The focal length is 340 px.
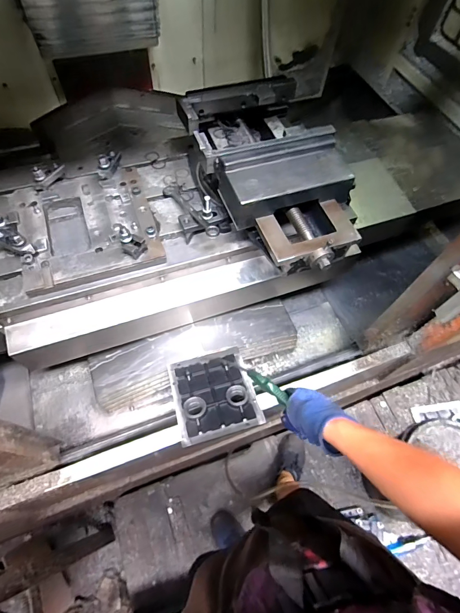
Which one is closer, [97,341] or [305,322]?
[97,341]

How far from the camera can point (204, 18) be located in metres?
1.32

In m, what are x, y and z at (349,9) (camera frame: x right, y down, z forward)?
(0.489, -1.219, 1.408)

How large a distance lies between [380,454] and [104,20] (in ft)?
5.08

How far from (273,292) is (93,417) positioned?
0.70 m

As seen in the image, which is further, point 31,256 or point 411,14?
point 411,14

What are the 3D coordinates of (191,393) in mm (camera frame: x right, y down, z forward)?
(-101, 227, 895)

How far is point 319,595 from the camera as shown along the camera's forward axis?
0.30 meters

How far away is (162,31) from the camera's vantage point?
1.32 meters

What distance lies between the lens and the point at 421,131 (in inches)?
53.43

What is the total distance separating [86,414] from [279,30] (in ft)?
5.43

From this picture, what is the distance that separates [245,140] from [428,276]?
1.902 ft

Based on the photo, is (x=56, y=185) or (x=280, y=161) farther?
(x=56, y=185)

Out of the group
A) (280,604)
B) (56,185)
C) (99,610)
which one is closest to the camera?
(280,604)

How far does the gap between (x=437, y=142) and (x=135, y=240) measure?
1234mm

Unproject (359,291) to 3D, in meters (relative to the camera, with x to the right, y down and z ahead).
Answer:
(0.507, -0.061, 1.345)

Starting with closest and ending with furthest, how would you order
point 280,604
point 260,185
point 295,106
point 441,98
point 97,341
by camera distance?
point 280,604
point 260,185
point 97,341
point 441,98
point 295,106

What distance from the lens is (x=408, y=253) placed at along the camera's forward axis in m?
1.42

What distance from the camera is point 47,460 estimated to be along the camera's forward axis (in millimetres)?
753

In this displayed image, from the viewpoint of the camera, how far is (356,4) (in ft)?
4.56

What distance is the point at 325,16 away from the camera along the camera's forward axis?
4.724 ft

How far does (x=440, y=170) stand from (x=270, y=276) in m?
0.97

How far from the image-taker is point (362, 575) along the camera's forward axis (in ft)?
1.03
